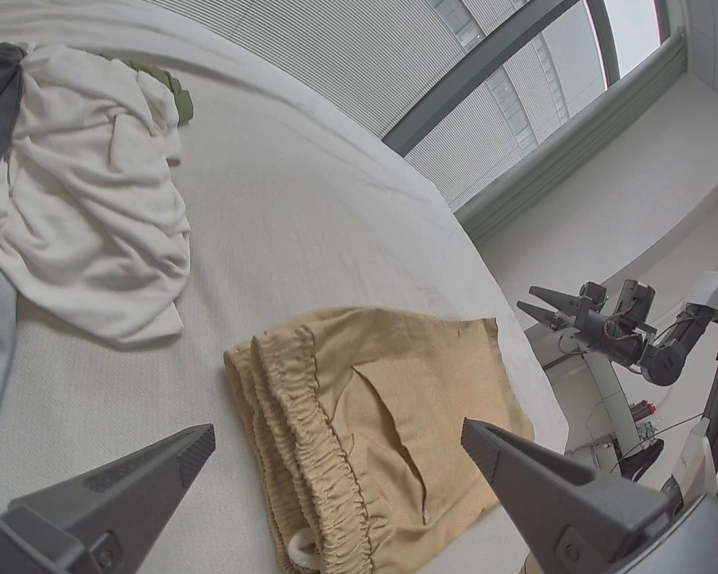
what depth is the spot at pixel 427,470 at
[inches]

It's 5.9 inches away.

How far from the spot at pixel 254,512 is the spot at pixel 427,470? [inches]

I get 4.3 inches.

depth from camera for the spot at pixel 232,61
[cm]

That's 44.9 centimetres.

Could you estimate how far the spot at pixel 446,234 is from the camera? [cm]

Its depth is about 84.8 centimetres.

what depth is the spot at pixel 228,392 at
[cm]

Estimated at 13.7 centimetres.

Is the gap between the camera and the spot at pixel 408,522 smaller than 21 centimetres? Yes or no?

yes

